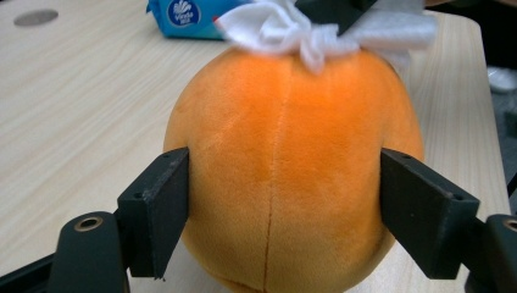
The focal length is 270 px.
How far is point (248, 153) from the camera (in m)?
0.075
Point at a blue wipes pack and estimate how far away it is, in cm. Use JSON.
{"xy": [185, 17], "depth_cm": 27.7}
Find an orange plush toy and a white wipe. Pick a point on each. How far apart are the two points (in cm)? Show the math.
Orange plush toy: at (285, 120), depth ≈ 7.4 cm
White wipe: at (266, 27), depth ≈ 8.2 cm
Difference in the image plane ≈ 3.0 cm
Depth difference = 8.2 - 7.4 = 0.8 cm
Distance = √(difference in the image plane² + depth difference²) = √(3.0² + 0.8²) = 3.1 cm
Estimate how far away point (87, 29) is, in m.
0.314
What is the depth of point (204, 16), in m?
0.274
